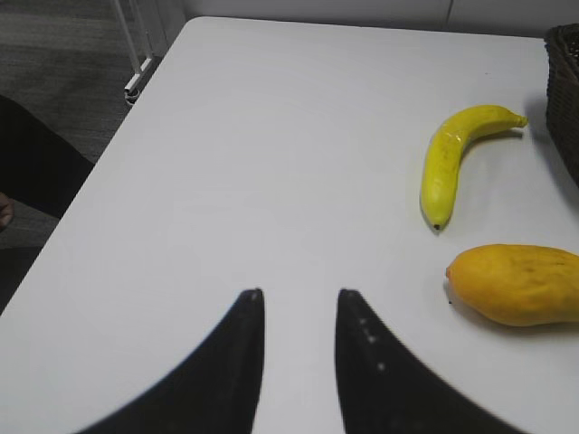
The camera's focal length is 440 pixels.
Would you say the banana at (451, 157) or the orange-yellow mango at (516, 281) is farther from the camera? The banana
The spot at (72, 265) — depth? 15.3 inches
What's the z-distance of the spot at (542, 212) from the camera? 15.4 inches
Estimate the camera's range to the spot at (309, 50). 22.2 inches
So how far away from us is the spot at (519, 259) in this picture? 12.0 inches
what depth is the spot at (95, 392) at 12.7 inches
Not the pixel distance, the real one: how far is the spot at (95, 392) from the orange-yellow mango at (516, 281)? 11.9 inches
